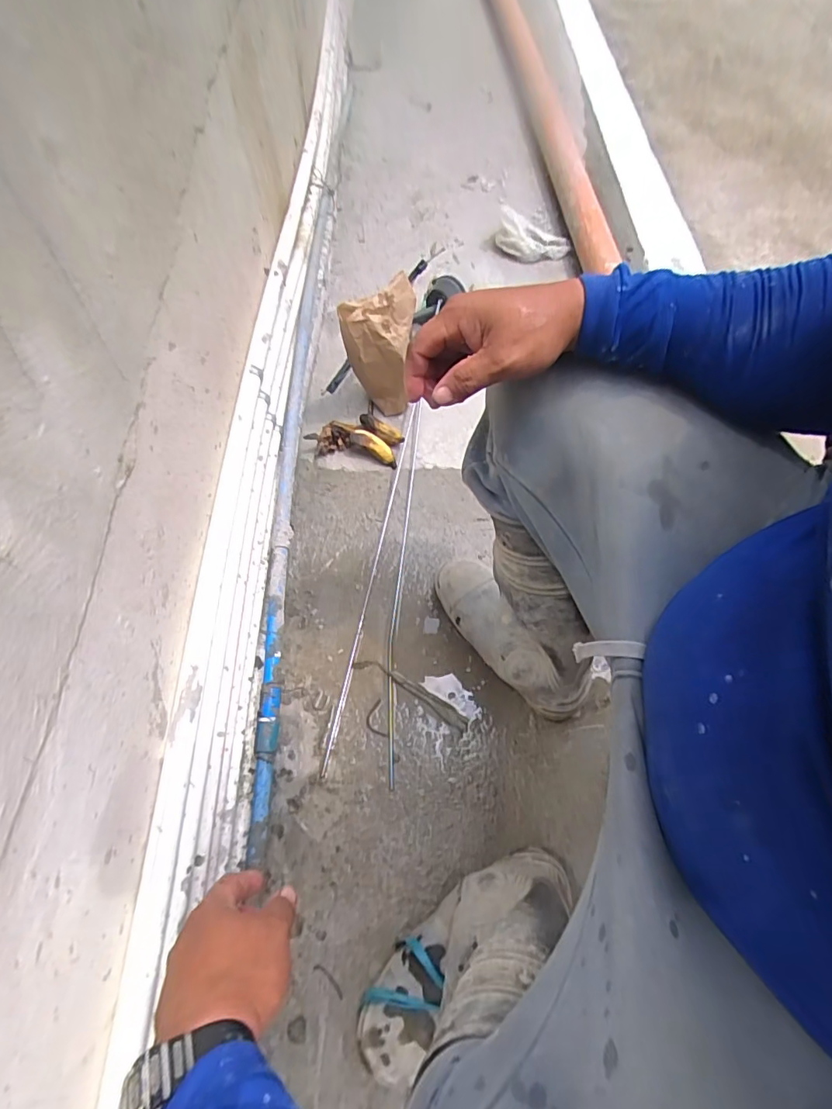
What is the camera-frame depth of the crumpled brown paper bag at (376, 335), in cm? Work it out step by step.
Edge pixels: (401, 271), (388, 416)
Physical size parallel to the image plane ≈ 26.8 cm
Size in the image = √((401 − 388)² + (416 − 271)²) = 146 px
Focal length ≈ 490 px
Distance from the camera = focal length × physical size ÷ size in the image = 490 × 26.8 ÷ 146 = 89.9 cm
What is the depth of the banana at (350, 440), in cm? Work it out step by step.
Edge pixels: (309, 434), (398, 447)
Physical size parallel to the image plane ≈ 17.2 cm
Size in the image = √((398 − 309)² + (447 − 434)²) = 90 px
Distance from the camera = focal length × physical size ÷ size in the image = 490 × 17.2 ÷ 90 = 93.6 cm
